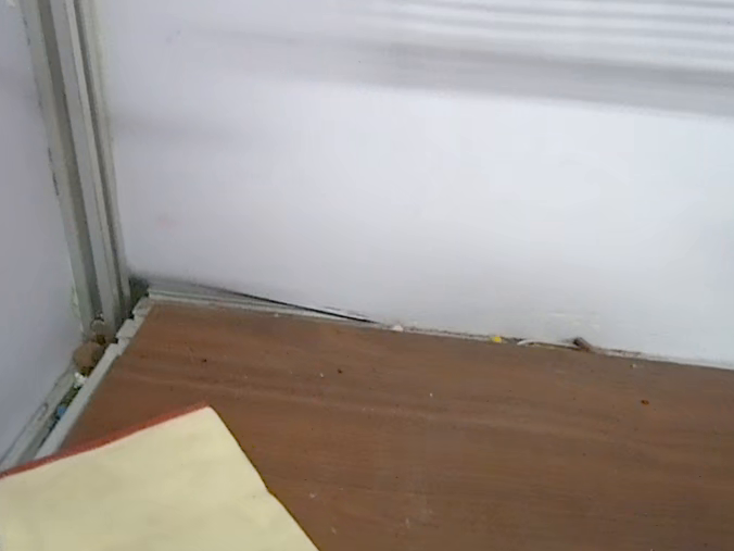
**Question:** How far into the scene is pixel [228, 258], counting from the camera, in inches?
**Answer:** 21.8 inches

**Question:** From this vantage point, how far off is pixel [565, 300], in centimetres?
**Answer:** 54.1 centimetres

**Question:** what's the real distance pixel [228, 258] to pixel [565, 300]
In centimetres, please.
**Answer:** 25.3 centimetres

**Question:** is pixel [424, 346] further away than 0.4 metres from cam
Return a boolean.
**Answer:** True

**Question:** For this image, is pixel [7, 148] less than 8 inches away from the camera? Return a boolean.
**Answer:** False

